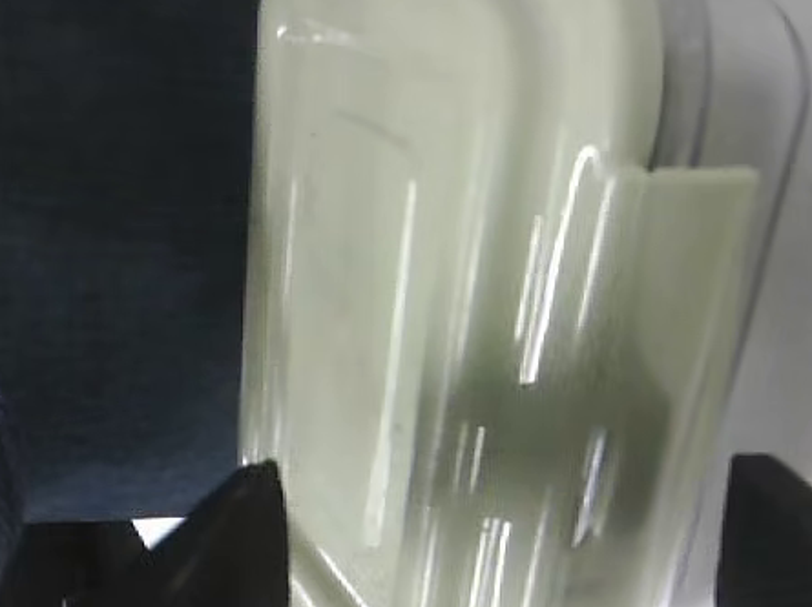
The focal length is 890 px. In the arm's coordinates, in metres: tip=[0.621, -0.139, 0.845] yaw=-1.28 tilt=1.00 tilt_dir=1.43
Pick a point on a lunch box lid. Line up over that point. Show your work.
Lunch box lid: at (471, 381)
Where the gripper would land: (538, 507)
Gap right in the picture ≈ -0.009 m
Gap up in the picture ≈ 0.017 m
Picture right, in the arm's axes = (cos(yaw), sin(yaw)) = (cos(-1.28), sin(-1.28)) = (0.287, -0.958)
Picture up, in the arm's axes = (-sin(yaw), cos(yaw)) = (0.958, 0.287)
Move = gap right × picture right + gap up × picture up = -0.009 × (0.287, -0.958) + 0.017 × (0.958, 0.287) = (0.014, 0.014) m
Target = tip + move = (0.621, -0.139) + (0.014, 0.014) = (0.635, -0.125) m
Length of the move = √(0.014² + 0.014²) = 0.01980 m
Lined up already (within 0.02 m)? 0.01980 < 0.02, so yes
